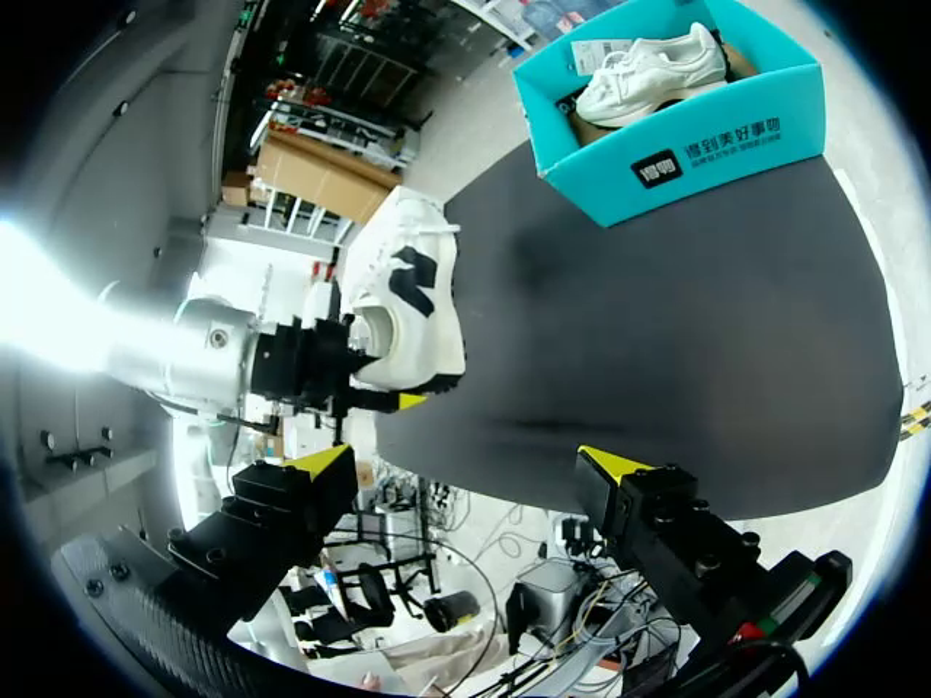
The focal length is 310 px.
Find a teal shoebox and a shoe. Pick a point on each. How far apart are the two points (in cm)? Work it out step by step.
Teal shoebox: pixel (680, 141), depth ≈ 21.3 cm
Shoe: pixel (405, 326), depth ≈ 33.9 cm
Offset in the image plane ≈ 35.1 cm
Depth offset = 33.9 − 21.3 = 12.6 cm
Total distance = √(offset in the image plane² + depth offset²) = √(35.1² + 12.6²) = 37.3 cm
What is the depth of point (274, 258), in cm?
427.1
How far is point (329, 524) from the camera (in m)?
0.078
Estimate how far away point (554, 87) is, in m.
0.397
